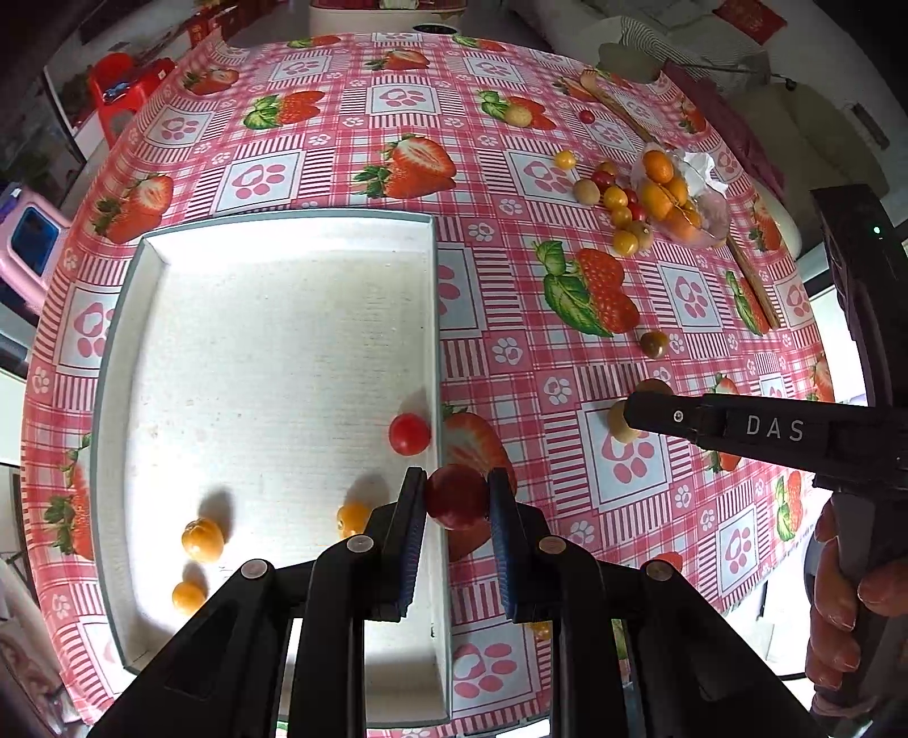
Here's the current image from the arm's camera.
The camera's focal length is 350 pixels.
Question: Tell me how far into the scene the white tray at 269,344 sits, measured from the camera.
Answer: 18.3 centimeters

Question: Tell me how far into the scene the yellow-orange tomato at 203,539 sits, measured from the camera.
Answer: 13.0 centimeters

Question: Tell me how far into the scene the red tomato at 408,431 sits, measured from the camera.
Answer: 17.1 centimeters

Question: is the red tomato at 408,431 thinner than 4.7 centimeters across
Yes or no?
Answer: yes

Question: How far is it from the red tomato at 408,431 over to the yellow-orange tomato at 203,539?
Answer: 12.4 centimeters

